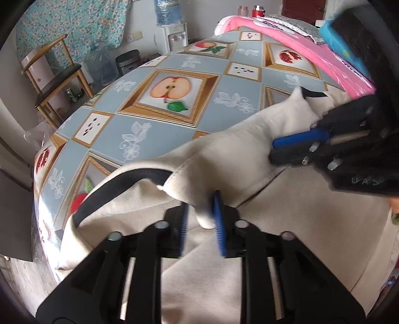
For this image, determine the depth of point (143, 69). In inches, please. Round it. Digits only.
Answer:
11
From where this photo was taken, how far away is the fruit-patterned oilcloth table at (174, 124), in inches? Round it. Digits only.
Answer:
7
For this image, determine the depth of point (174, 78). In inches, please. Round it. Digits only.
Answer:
10
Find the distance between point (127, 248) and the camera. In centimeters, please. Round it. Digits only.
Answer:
6
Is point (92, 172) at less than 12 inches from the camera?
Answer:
yep
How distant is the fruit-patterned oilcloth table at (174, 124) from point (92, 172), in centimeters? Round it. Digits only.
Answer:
12
